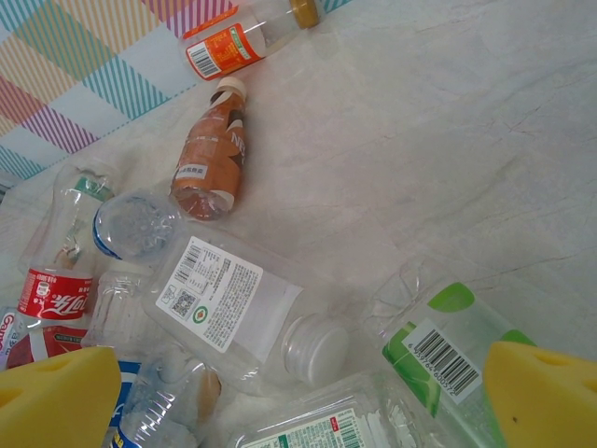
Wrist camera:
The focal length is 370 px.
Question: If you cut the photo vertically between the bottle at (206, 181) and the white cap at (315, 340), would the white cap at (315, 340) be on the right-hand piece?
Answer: yes

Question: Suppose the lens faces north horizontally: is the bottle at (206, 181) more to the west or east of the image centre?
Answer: west

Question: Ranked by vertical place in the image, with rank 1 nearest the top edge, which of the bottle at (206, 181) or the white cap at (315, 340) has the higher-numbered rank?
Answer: the white cap

